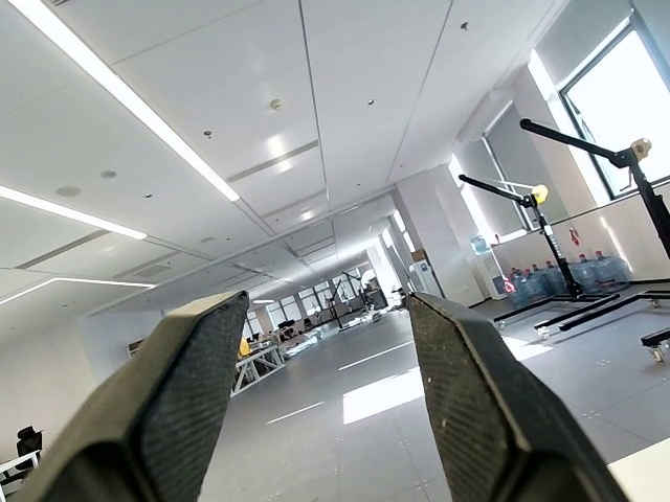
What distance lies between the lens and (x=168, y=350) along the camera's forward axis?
0.062 meters

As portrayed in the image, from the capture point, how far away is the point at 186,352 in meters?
0.064

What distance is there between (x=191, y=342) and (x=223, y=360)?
1.8cm

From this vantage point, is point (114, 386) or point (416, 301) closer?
point (114, 386)

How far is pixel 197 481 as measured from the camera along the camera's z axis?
70mm

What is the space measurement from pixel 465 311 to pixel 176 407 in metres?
0.064

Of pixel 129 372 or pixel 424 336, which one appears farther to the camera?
pixel 424 336

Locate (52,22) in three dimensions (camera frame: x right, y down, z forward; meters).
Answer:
(-1.258, -1.125, 1.371)

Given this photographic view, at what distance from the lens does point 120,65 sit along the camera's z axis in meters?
1.718

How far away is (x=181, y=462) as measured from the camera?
64mm

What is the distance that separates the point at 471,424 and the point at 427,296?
1.39 inches

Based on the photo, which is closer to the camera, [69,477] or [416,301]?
[69,477]

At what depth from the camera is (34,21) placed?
52.34 inches

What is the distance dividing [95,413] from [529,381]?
7.5cm

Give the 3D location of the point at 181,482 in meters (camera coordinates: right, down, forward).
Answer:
(-0.031, 0.042, 0.064)

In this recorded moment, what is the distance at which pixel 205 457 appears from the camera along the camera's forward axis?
0.240 ft

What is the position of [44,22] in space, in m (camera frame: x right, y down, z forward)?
(-1.284, -1.115, 1.354)

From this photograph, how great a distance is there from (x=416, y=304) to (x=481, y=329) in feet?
0.085

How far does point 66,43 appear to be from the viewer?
1.480 m

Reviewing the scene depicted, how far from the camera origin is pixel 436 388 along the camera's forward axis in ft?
0.258
